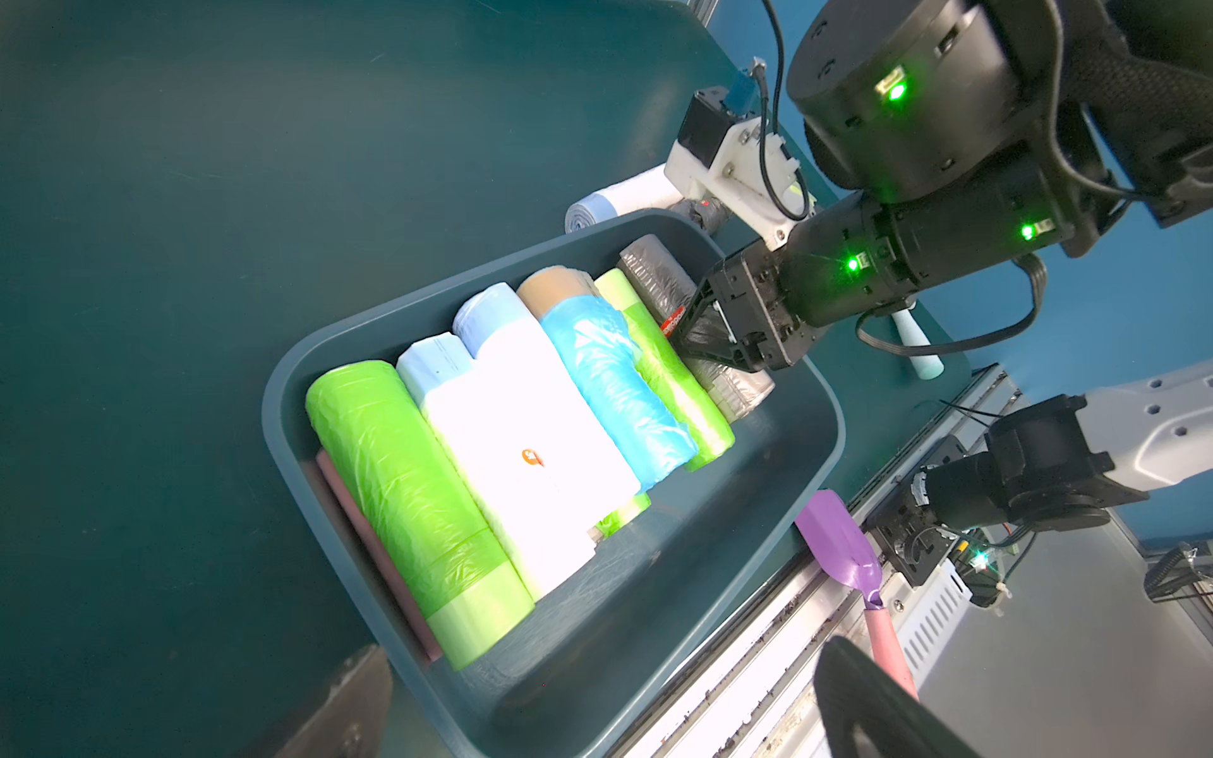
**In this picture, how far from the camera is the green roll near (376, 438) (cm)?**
roughly 20.1cm

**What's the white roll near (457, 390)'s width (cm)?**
roughly 4.0cm

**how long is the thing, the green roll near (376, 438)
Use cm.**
roughly 14.3cm

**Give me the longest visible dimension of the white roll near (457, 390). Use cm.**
roughly 14.1cm

